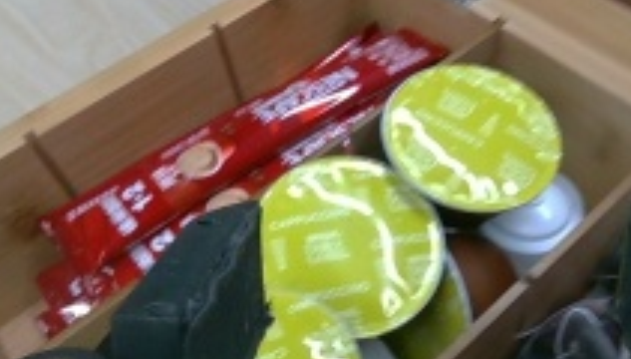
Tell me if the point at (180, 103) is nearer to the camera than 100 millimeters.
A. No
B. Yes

A.

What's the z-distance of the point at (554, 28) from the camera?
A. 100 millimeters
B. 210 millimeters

B.

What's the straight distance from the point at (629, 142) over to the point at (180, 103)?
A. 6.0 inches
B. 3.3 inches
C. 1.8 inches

A.

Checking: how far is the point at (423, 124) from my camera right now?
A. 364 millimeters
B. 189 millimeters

B.

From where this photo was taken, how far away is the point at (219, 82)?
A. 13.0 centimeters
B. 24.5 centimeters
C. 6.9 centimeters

B.

